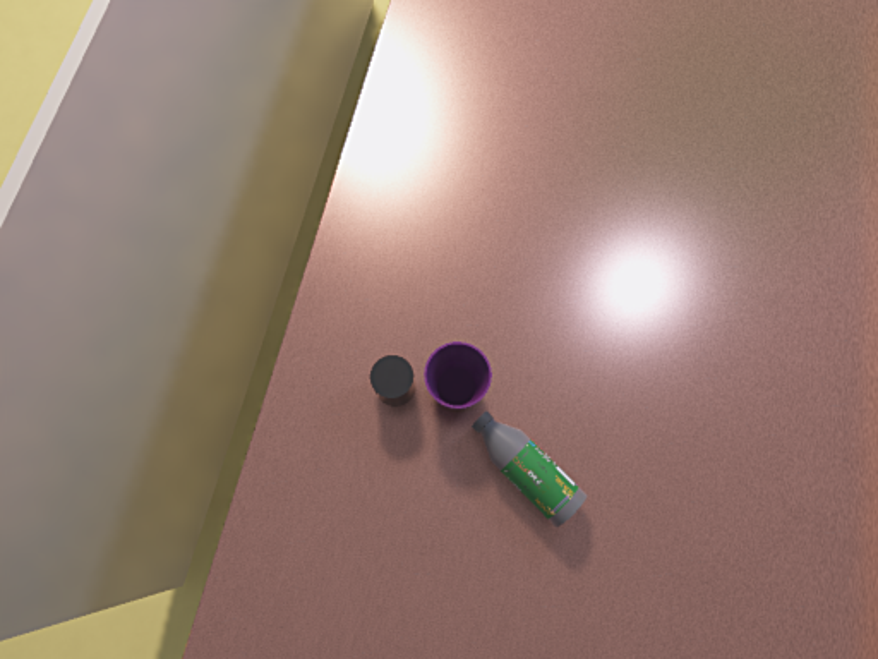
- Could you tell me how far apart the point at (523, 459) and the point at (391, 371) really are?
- around 20.5 cm
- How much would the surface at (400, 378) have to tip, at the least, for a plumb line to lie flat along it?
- around 89°
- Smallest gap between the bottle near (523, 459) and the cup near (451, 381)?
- around 1.9 cm
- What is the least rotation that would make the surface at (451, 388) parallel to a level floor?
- around 0°
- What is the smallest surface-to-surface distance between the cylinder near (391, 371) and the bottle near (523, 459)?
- around 9.3 cm
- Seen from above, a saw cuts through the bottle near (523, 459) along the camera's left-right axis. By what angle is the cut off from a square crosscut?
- around 44°
